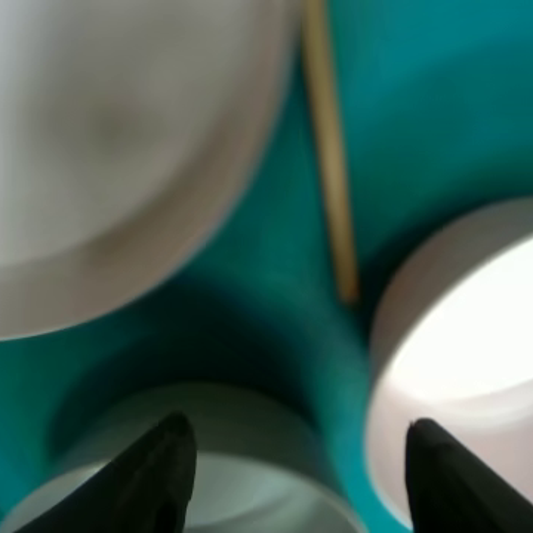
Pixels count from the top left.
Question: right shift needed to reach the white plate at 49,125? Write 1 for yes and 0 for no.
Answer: 0

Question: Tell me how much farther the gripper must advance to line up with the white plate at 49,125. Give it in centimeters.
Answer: 6.1

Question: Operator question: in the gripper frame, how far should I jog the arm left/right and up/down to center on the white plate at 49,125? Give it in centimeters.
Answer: left by 6.7, then up by 5.1

